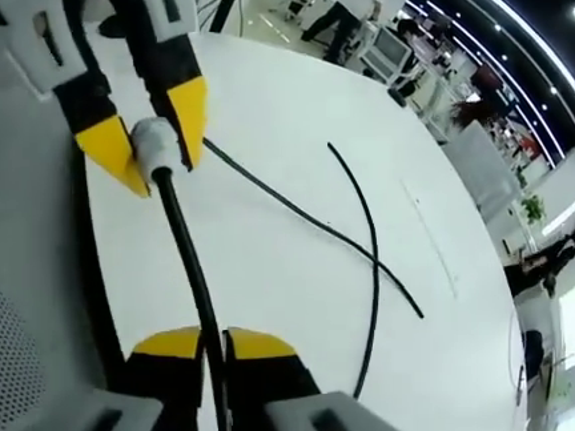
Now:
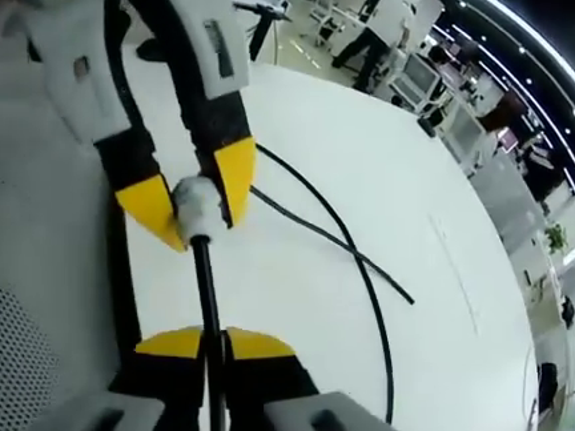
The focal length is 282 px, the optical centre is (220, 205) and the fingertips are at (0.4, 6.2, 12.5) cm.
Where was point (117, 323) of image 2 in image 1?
[89, 311]
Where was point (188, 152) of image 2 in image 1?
[144, 102]
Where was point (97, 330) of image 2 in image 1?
[70, 317]
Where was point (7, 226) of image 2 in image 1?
out of view
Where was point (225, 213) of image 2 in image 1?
[184, 155]
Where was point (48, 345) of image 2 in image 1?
[26, 335]
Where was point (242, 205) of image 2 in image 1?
[198, 146]
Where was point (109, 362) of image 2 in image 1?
[87, 353]
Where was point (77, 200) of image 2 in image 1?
[42, 183]
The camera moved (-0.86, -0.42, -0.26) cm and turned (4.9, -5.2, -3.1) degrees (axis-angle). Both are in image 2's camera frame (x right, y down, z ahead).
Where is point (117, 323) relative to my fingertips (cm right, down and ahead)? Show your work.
In image 1: (89, 311)
Lens distortion: too large to triangulate
Depth by eye ≈ 20.7 cm
Right of the camera ≈ -8.5 cm
Down from the camera ≈ 9.8 cm
Offset = (right, down, depth) - fingertips = (-8.5, 9.8, 20.7) - (0.4, 6.2, 12.5) = (-8.9, 3.6, 8.2) cm
Between the fingers? no
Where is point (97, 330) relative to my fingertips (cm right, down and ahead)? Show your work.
In image 1: (70, 317)
Lens distortion: too large to triangulate
Depth by eye ≈ 19.6 cm
Right of the camera ≈ -9.9 cm
Down from the camera ≈ 10.1 cm
Offset = (right, down, depth) - fingertips = (-9.9, 10.1, 19.6) - (0.4, 6.2, 12.5) = (-10.3, 3.9, 7.1) cm
Between the fingers? no
